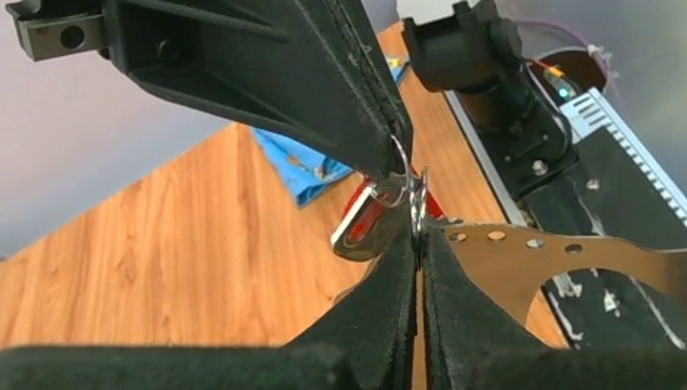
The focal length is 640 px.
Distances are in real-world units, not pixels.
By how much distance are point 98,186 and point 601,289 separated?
0.753m

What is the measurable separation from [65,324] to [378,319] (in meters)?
0.794

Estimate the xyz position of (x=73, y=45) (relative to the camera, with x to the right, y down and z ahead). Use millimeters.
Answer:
(-68, -38, 169)

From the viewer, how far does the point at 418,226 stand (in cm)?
13.9

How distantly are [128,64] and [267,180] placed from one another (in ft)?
1.949

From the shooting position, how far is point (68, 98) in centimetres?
87.2

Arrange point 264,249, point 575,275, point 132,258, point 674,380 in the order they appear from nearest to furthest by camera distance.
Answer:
point 674,380
point 575,275
point 264,249
point 132,258

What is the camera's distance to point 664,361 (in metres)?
0.033

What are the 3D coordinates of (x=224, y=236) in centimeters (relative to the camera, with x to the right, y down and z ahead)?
(-13.0, 4.5, 73.9)

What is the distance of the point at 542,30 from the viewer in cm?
65.7

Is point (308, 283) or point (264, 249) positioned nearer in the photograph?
point (308, 283)

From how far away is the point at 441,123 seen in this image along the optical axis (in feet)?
2.150

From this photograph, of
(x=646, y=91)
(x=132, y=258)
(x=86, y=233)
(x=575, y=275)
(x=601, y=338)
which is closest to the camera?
(x=601, y=338)

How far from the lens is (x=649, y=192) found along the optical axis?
482 millimetres

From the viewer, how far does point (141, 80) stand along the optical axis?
164 mm

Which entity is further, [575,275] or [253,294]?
[253,294]

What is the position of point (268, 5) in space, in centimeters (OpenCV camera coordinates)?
(-1.6, -4.0, 13.7)

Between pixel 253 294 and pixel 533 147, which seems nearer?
pixel 533 147

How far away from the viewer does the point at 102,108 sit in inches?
35.05

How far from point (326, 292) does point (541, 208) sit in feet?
0.703

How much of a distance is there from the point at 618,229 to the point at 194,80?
1.337 ft

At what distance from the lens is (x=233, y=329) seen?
2.121 feet

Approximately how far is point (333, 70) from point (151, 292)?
666 mm
